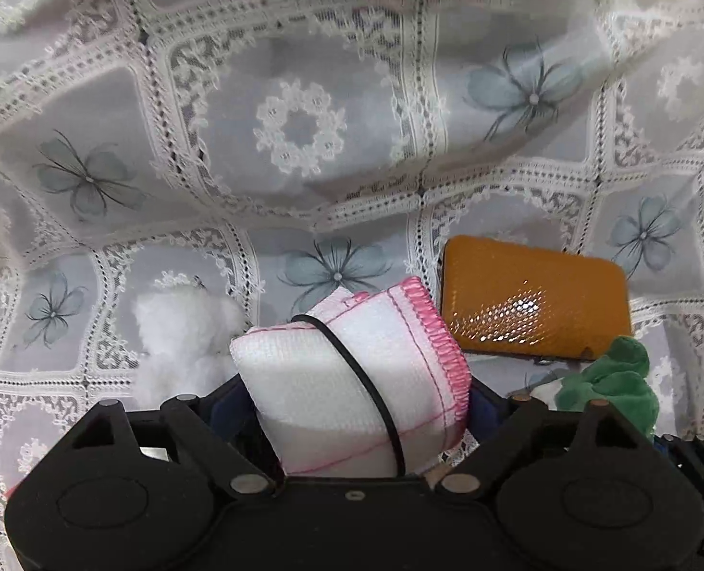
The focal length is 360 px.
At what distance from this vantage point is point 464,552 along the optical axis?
40mm

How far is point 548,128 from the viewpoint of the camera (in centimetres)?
17.2

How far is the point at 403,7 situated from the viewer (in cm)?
12.0

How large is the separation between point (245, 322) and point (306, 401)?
12.7 cm

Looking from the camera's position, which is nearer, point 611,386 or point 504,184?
point 611,386

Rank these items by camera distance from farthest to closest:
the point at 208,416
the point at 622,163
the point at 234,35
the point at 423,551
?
the point at 622,163 → the point at 234,35 → the point at 208,416 → the point at 423,551

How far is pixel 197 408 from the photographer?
9.5cm

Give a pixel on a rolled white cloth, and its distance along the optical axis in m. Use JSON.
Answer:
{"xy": [353, 380], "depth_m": 0.107}

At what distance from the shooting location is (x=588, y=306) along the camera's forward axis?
0.212 m

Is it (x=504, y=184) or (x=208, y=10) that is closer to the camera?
(x=208, y=10)

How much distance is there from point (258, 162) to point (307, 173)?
0.083 ft

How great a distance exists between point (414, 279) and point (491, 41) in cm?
12.9

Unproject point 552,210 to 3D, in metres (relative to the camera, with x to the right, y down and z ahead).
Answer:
(0.134, -0.051, 0.209)

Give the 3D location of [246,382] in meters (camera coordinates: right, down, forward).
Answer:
(-0.034, 0.031, 0.109)

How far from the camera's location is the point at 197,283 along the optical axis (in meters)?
0.243

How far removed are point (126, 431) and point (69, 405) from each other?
0.655 ft

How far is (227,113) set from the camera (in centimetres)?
14.6

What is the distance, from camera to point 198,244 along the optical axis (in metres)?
0.236
